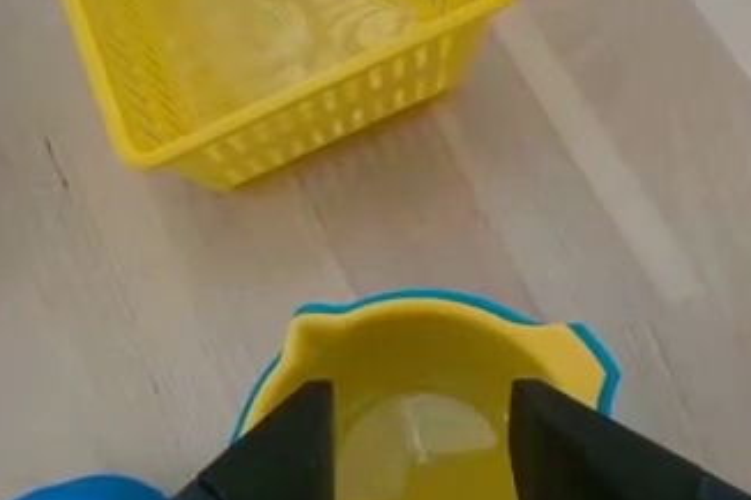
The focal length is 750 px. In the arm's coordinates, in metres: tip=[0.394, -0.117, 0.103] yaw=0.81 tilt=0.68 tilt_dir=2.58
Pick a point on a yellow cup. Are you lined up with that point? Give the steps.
Yellow cup: pixel (411, 489)
Where the gripper would land if lowered straight down: (457, 472)
Error right in the image ≈ -0.013 m
Error up in the image ≈ -0.004 m
Image right, in the arm's axes = (cos(yaw), sin(yaw)) = (cos(0.81), sin(0.81)) = (0.689, 0.724)
Image up, in the arm's axes = (-sin(yaw), cos(yaw)) = (-0.724, 0.689)
Move = error right × image right + error up × image up = -0.013 × (0.689, 0.724) + (-0.004) × (-0.724, 0.689) = (-0.006, -0.012) m
New position = tip + move = (0.394, -0.117) + (-0.006, -0.012) = (0.388, -0.129) m
Length of the move = √((-0.006)² + (-0.012)²) = 0.013 m
Lined up (within 0.02 m)? 0.013 < 0.02, so yes
